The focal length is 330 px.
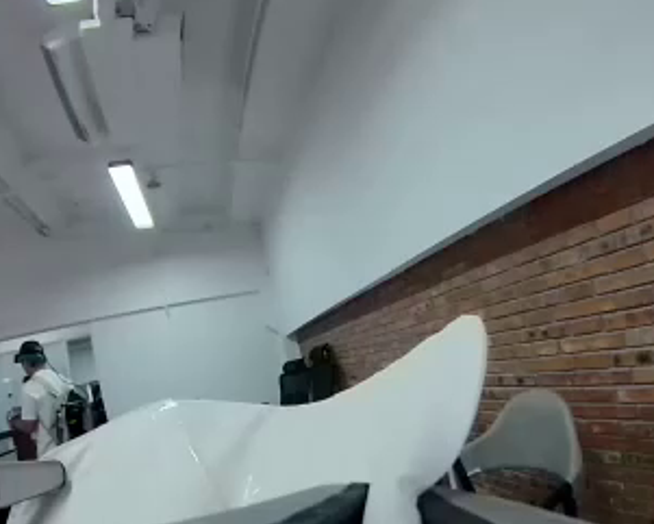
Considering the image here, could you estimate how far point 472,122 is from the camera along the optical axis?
3.571ft

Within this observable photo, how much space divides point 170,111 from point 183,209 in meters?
2.108

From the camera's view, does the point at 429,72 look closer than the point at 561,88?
No

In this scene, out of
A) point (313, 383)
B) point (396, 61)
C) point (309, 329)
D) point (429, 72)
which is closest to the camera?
point (429, 72)

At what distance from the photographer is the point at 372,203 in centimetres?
181.9

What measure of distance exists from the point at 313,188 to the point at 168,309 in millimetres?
2720

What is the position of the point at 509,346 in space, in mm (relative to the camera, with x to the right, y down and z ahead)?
(731, 325, 1160)

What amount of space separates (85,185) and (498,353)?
152.70 inches

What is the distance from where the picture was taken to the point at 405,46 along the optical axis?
1.391m

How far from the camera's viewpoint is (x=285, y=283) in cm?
385.5

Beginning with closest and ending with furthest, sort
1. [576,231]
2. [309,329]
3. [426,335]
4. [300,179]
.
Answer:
[576,231], [426,335], [300,179], [309,329]

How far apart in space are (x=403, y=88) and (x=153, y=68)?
4.661 ft

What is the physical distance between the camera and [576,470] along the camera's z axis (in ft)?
1.889

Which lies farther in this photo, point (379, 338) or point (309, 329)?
point (309, 329)

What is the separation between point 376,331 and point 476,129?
149.9cm

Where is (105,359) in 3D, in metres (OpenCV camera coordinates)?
(-2.820, 1.108, 3.714)

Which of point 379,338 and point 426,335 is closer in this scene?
point 426,335

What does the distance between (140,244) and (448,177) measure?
4.197 meters

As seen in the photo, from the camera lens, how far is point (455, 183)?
3.951 ft

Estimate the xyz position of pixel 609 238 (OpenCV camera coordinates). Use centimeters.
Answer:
(82.7, -10.6, 77.6)

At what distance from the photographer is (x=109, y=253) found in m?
4.063

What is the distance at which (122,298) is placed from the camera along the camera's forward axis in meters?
3.969

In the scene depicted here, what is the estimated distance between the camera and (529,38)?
821 mm
